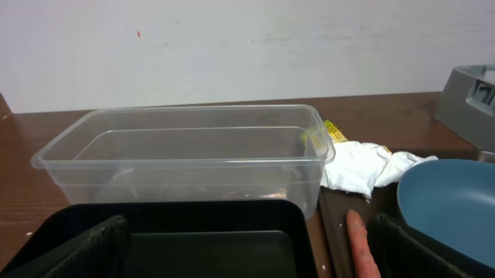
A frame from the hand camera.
The gripper should point straight at the orange carrot. How far must it move in each in-plane direction? Tell me briefly.

You'd go 0.105 metres to the right and 0.130 metres down.

How do I reposition the tool tip sideways and up or down so it's aimed at the black tray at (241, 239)? Tell me briefly.

Adjust 0.008 metres to the left and 0.150 metres down.

how much do we shift the wrist sideways to center the fingers on the blue plate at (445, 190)
Tell me briefly.

Probably 0.244 metres to the right.

Moving forward 0.1 metres along where it's aimed, does the hand stay short of the blue plate? (yes/no)

yes

How far must the jaws travel forward to reach the level of the white tissue? Tell me briefly.

Still 0.208 metres.

gripper to the white tissue: go left or go right? Tell me briefly.

Looks like right.

